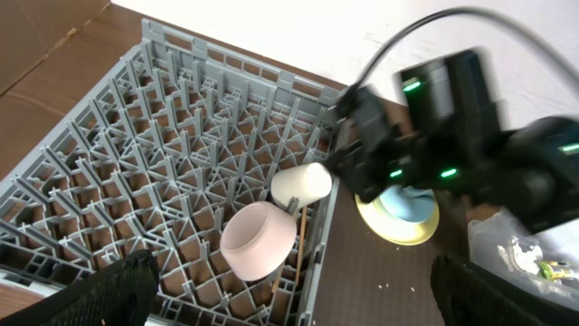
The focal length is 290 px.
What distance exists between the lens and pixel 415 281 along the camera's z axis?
534mm

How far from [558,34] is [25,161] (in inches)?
38.14

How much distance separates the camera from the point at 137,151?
0.526 m

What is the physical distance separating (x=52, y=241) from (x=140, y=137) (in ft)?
0.713

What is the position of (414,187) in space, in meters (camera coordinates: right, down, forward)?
(0.132, 0.026, 0.312)

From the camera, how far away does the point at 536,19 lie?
0.544 meters

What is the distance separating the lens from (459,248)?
58.8cm

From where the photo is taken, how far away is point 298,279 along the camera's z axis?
479 mm

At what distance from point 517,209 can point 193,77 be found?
613 millimetres

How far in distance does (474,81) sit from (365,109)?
11.8 centimetres

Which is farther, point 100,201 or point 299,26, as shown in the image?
point 299,26

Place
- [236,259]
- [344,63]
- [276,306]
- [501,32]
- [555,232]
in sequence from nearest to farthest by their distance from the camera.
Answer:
[555,232] < [236,259] < [276,306] < [501,32] < [344,63]

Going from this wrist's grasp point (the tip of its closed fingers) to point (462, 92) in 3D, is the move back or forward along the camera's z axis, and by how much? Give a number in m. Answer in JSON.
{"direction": "forward", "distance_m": 0.140}

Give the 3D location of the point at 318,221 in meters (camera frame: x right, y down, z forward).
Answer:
(0.047, 0.097, 0.491)

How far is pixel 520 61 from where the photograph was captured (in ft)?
1.998

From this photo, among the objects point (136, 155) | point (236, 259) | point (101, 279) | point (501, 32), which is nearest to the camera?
point (101, 279)

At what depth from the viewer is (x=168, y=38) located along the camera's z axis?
25.27 inches

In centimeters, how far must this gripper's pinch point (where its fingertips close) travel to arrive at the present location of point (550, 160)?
21.1

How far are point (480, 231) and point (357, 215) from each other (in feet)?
0.829

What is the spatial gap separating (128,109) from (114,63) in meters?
0.151

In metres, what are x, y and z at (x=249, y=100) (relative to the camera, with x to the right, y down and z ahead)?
(-0.094, -0.143, 0.664)

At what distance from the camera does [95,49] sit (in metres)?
0.665

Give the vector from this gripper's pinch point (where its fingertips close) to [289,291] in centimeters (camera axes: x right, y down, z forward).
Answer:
(-0.2, 17.1, 37.4)

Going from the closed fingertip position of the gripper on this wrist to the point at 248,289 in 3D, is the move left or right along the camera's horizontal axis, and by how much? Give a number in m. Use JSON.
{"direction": "left", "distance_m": 0.066}

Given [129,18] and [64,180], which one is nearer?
[64,180]

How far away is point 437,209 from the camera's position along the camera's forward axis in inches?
23.82

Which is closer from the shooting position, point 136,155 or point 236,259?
point 236,259
